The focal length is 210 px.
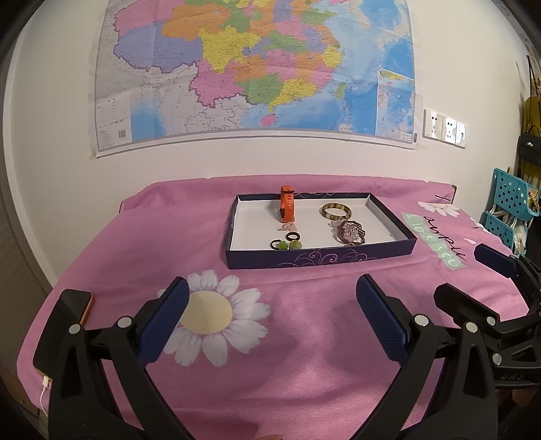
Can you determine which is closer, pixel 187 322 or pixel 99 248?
pixel 187 322

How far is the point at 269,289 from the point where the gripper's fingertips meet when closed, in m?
0.124

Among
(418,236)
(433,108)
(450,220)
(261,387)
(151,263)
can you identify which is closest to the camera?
(261,387)

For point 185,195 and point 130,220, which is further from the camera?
point 185,195

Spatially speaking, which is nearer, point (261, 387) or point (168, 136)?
point (261, 387)

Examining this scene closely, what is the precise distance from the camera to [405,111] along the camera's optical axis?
431 millimetres

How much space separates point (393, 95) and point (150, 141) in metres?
0.640

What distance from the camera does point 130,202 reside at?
0.461 meters

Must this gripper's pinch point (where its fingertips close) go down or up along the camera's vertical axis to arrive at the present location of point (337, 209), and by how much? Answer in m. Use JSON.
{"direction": "up", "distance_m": 0.056}

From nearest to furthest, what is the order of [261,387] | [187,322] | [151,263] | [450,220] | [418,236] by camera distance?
[261,387] → [187,322] → [151,263] → [418,236] → [450,220]

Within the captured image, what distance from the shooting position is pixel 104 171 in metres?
0.452

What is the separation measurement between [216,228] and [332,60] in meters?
0.456

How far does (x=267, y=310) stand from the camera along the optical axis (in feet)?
0.705

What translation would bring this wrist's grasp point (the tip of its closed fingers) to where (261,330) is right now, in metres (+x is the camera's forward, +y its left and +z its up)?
(0.061, 0.010, -0.080)

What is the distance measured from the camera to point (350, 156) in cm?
49.1

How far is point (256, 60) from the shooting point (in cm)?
36.5

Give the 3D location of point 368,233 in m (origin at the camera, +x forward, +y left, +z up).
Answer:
(0.347, -0.173, -0.027)

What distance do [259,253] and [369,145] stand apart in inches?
16.40

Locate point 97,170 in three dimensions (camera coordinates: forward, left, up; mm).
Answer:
(447, 522, 144)

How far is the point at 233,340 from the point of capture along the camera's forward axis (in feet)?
0.586

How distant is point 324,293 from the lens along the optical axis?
0.774 feet

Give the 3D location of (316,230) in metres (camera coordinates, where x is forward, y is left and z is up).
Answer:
(0.357, -0.077, -0.021)

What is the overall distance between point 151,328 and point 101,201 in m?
0.656

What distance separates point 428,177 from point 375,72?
0.369 m

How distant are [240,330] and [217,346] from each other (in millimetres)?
30

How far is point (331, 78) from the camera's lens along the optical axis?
393mm

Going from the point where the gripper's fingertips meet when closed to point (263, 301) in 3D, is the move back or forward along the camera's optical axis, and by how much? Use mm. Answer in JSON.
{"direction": "forward", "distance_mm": 96}
